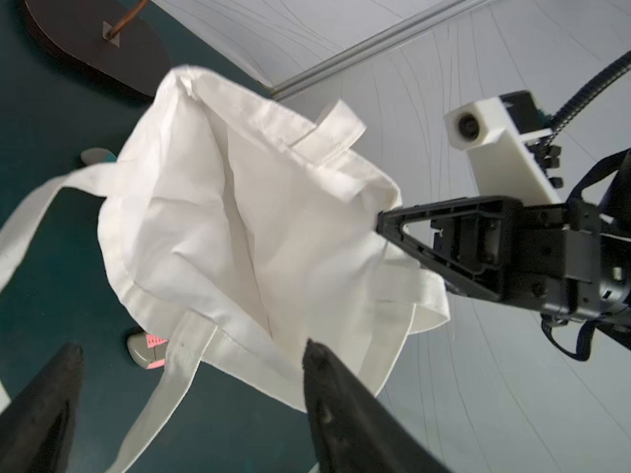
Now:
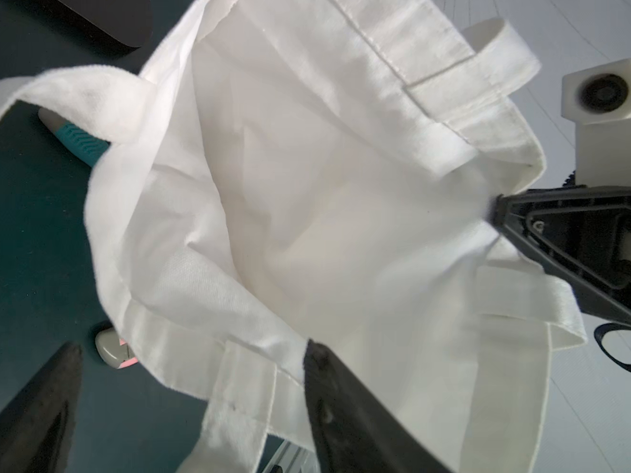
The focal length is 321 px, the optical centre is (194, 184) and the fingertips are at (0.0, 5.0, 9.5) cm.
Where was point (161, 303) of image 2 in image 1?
[151, 287]
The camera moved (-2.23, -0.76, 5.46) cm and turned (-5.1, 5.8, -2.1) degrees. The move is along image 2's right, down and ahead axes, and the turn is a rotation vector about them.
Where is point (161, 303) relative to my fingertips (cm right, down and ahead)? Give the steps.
Match in image 1: (151, 287)
Lens distortion: small
With the camera's turn undone = (151, 287) rotated by (5.1, -5.8, 2.1) degrees = (116, 256)
Disparity in y = 256 - 303 = -47 px
Pixels from centre = 256 - 184 = 72 px
Depth = (focal length * move down - pixels from centre * move ahead) / disparity = (321 * (-0.76) - 72 * 5.46) / (-47) = (-243.96 - 393.12) / (-47) = -637.08 / (-47) = 13.6 cm
Right of the camera ~ -1.4 cm
Down from the camera ~ 4.7 cm
Offset = (right, down, depth) - fingertips = (-1.4, 4.7, 13.6) - (0.0, 5.0, 9.5) = (-1.4, -0.3, 4.1) cm
Is that point where the fingertips would close? no
